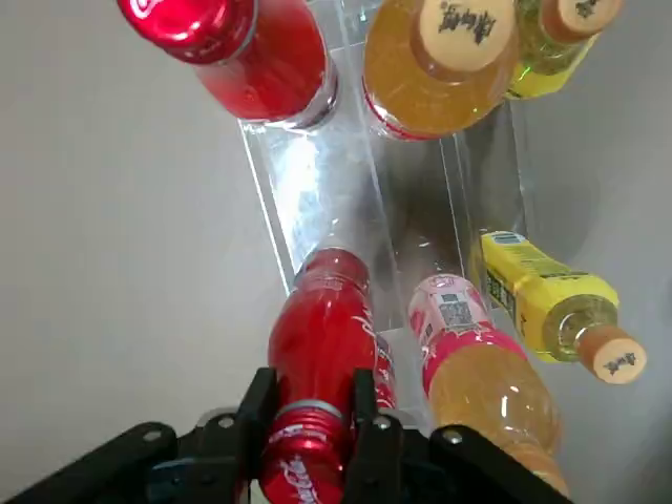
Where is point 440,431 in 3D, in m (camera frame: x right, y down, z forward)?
(0.026, 0.044, 0.103)

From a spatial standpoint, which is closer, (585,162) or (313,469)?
(313,469)

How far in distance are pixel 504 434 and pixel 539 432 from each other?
25 mm

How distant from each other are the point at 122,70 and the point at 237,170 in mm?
152

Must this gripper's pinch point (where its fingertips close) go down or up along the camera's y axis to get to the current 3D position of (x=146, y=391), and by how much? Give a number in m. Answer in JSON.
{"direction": "down", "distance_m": 0.117}

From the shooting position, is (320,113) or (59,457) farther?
(59,457)

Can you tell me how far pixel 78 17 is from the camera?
0.403 metres

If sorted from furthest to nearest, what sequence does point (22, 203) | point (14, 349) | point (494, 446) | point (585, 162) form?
point (14, 349) → point (22, 203) → point (585, 162) → point (494, 446)

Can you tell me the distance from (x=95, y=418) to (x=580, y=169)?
0.646 metres

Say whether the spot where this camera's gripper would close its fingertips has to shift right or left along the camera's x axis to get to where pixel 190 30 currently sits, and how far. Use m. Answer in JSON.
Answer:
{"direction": "left", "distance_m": 0.024}

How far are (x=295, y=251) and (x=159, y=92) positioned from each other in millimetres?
262

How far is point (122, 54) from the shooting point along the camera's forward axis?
16.10 inches

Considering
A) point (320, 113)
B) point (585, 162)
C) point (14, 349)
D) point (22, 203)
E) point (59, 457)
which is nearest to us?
point (320, 113)

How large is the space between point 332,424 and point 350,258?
154 millimetres

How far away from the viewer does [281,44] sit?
0.423ft

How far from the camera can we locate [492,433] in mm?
190

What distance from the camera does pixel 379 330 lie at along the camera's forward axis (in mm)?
311

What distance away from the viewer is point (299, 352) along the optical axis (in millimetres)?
161

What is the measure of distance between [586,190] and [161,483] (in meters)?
0.451

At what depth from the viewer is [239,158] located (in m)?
0.428

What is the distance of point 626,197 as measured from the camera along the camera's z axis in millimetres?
413

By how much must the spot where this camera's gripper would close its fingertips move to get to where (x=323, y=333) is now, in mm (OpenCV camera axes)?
(2, -19, 14)

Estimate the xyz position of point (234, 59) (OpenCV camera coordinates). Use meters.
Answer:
(-0.028, -0.055, 0.111)

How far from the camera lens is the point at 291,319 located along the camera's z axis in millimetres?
182

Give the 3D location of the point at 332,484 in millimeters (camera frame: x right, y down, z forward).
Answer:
(-2, 65, 117)

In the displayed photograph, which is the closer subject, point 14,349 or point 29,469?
point 14,349

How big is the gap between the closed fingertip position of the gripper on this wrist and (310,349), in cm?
1.6
